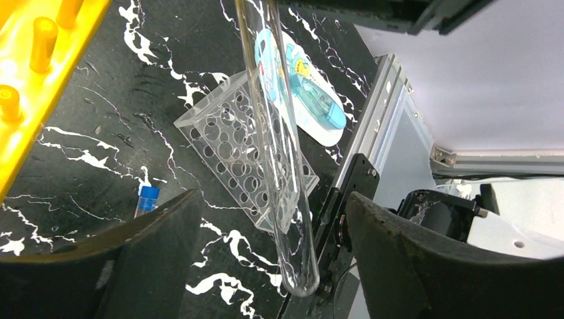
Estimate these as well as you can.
> If the gripper moves right, does it get farther from the yellow holed rack at (48, 26)?
Yes.
> Which side of the image would the tube at (253, 12) move toward on its way to the yellow holed rack at (48, 26), the left or the right?
Left.
